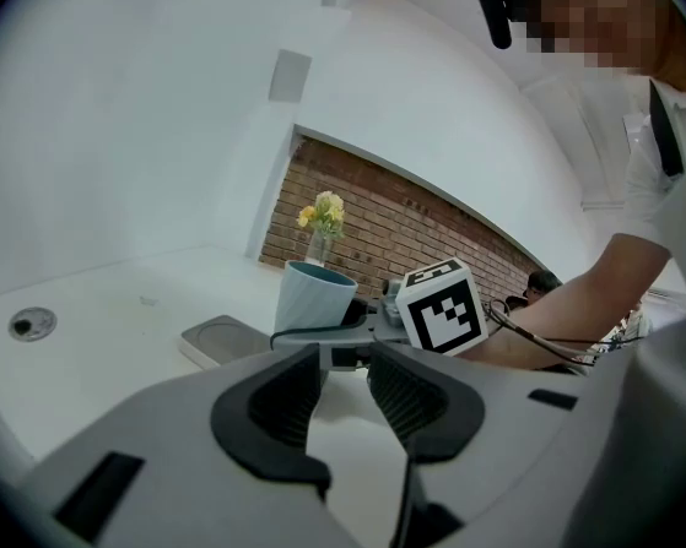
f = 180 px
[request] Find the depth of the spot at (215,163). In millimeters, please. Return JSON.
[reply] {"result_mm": 597}
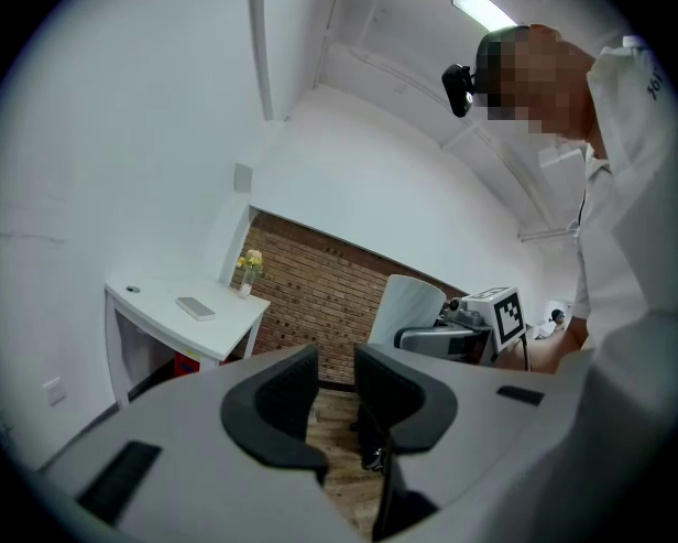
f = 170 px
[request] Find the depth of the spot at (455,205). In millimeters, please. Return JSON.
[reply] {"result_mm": 1361}
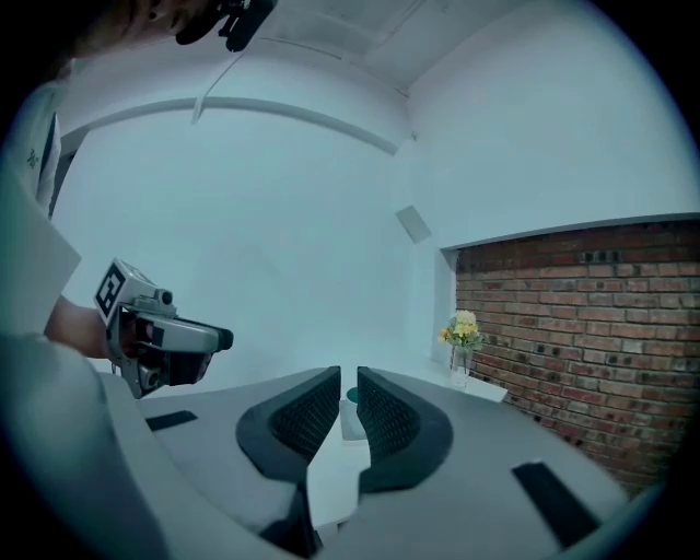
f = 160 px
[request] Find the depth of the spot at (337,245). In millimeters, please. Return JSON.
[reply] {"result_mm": 793}
